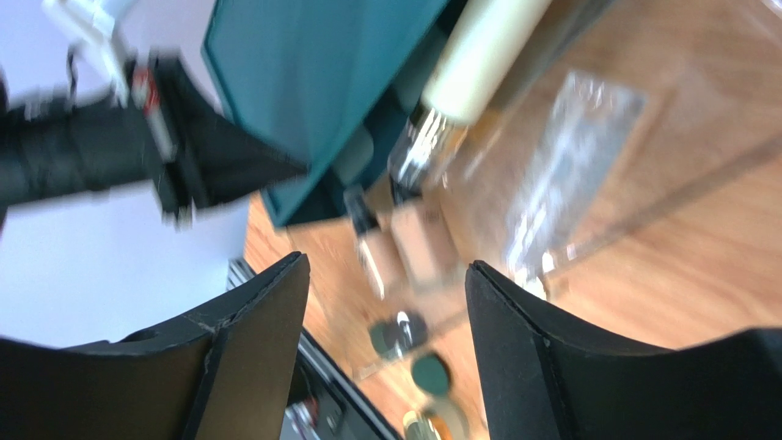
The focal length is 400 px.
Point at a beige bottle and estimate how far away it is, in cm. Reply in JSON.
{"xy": [376, 248], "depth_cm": 32.9}
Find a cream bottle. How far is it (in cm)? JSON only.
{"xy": [498, 22], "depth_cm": 22.8}
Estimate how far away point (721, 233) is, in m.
0.258
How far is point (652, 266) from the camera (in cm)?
28.8
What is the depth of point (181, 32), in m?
0.575
